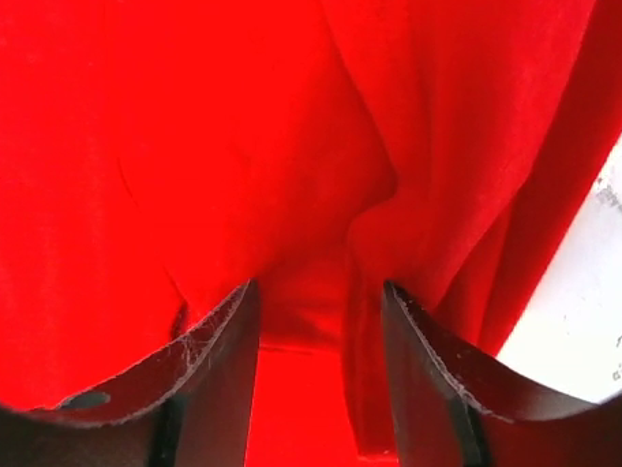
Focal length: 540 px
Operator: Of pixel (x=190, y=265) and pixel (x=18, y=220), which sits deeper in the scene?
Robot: Pixel (x=18, y=220)
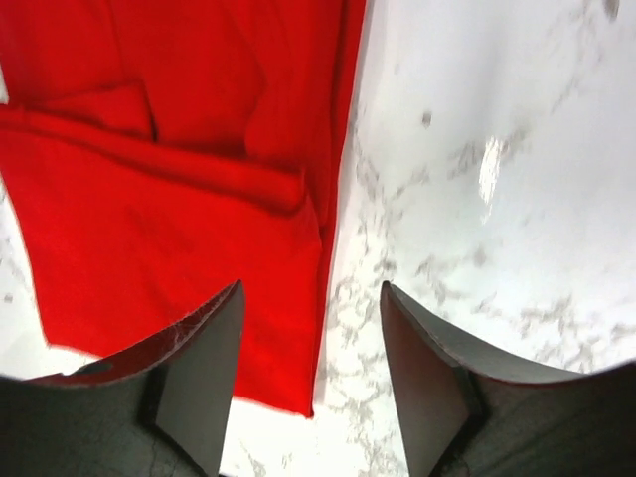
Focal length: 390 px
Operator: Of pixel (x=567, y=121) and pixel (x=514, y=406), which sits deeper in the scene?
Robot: Pixel (x=567, y=121)
